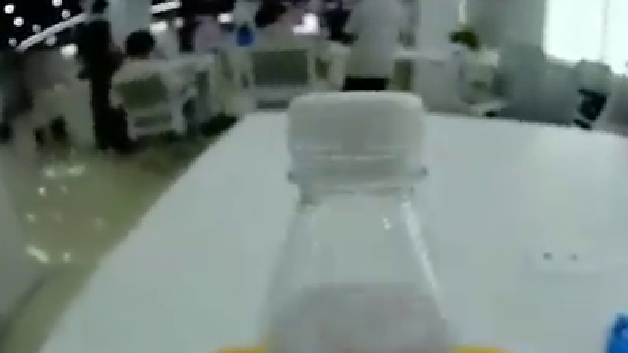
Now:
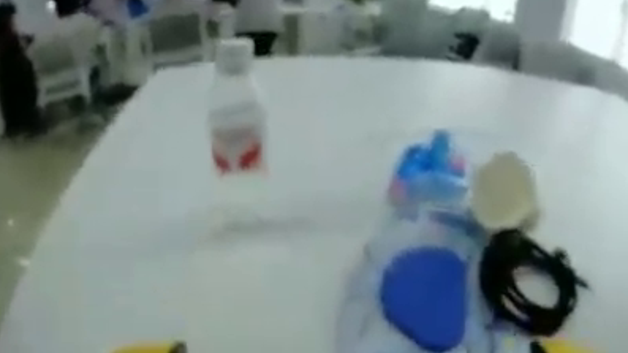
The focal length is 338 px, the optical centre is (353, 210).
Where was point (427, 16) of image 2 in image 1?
[548, 68]
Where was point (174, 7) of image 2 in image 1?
[282, 41]
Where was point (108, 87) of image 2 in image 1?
[206, 118]
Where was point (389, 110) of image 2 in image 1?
[565, 219]
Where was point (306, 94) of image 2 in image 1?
[447, 180]
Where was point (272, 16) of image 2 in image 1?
[384, 61]
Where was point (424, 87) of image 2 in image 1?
[589, 175]
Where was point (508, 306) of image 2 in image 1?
out of view
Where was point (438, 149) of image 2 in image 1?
out of view
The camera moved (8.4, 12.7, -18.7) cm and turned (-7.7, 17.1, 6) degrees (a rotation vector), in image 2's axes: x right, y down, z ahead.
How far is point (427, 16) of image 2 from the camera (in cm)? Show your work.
Match in image 1: (548, 68)
Lens distortion: too large to triangulate
Estimated depth: about 240.9 cm
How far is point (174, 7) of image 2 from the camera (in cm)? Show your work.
Match in image 1: (282, 41)
Lens distortion: too large to triangulate
Estimated depth: about 170.7 cm
